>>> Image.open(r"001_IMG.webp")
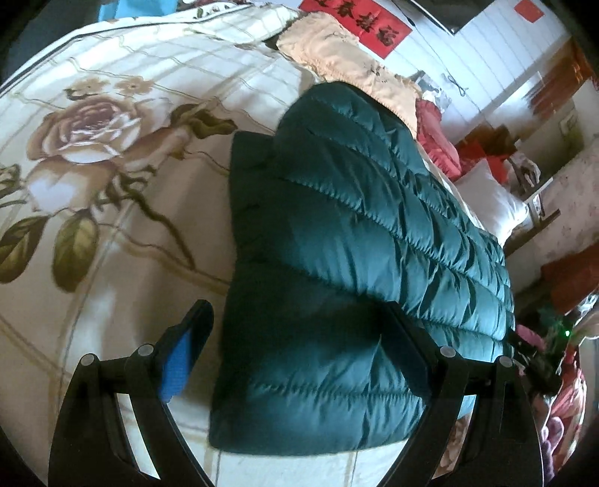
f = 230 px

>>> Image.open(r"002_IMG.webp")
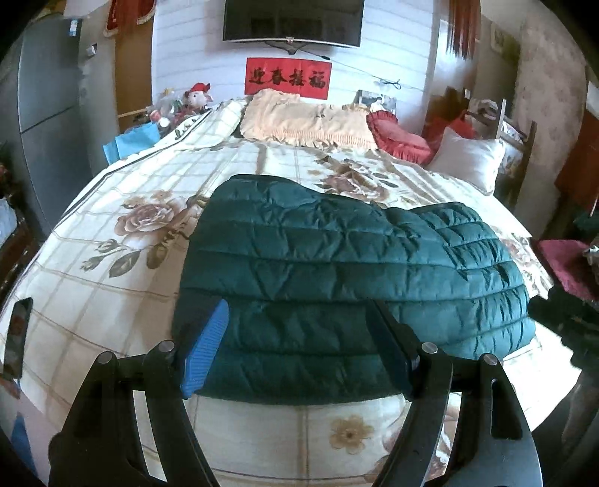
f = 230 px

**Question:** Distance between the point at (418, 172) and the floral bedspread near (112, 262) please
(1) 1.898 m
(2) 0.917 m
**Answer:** 2

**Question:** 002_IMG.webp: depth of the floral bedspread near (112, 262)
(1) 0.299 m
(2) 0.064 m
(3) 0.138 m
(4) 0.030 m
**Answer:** 1

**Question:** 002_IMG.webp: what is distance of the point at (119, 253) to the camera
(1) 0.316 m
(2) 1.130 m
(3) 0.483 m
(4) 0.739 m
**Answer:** 1

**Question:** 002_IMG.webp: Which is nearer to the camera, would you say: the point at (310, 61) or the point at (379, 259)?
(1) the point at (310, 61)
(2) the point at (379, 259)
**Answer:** 2

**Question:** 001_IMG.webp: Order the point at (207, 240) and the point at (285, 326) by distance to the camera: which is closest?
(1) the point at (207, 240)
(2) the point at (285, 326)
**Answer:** 2

